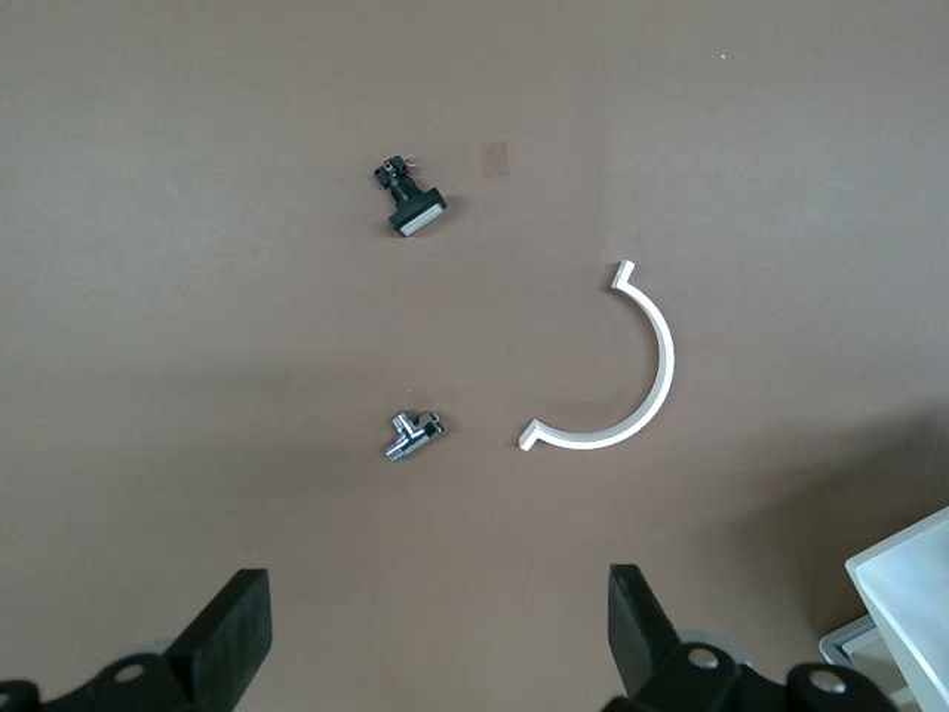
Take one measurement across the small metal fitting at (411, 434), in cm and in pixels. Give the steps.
True size: about 3.6 cm
Opposite edges: (399, 414), (419, 446)
Size in the image = sqrt((419 - 399)^2 + (446 - 414)^2) = 38 px
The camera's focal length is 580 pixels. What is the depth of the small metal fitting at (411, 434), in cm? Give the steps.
Depth = focal length * true size / size in the image = 580 * 3.6 / 38 = 54.9 cm
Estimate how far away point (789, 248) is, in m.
0.515
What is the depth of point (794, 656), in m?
0.574
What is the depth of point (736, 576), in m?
0.563
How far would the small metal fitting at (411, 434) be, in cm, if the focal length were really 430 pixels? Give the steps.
Depth = focal length * true size / size in the image = 430 * 3.6 / 38 = 40.7 cm
